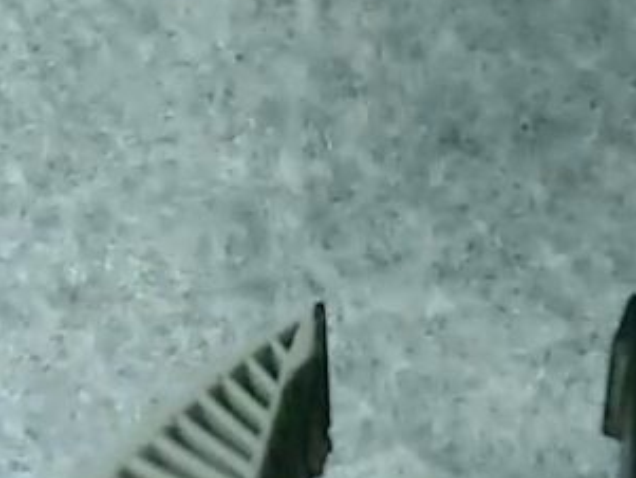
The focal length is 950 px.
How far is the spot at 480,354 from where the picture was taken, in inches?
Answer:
Roughly 6.4 in.
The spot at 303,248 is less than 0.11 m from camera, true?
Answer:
No.
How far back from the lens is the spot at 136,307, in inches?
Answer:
Roughly 6.7 in.
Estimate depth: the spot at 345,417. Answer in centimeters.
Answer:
Roughly 16.8 cm.
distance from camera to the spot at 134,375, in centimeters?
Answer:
Roughly 17.4 cm.
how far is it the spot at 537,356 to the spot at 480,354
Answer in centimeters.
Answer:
Roughly 1.0 cm.
